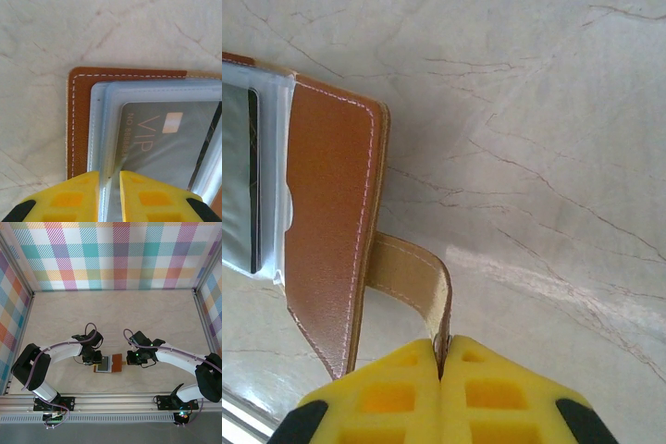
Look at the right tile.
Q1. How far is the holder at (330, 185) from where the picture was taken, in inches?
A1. 5.3

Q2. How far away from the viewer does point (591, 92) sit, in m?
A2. 0.110

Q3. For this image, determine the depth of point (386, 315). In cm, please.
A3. 16.5

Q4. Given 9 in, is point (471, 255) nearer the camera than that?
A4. Yes.

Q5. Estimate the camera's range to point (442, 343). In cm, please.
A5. 8.5

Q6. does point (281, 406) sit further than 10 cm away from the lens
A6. Yes.

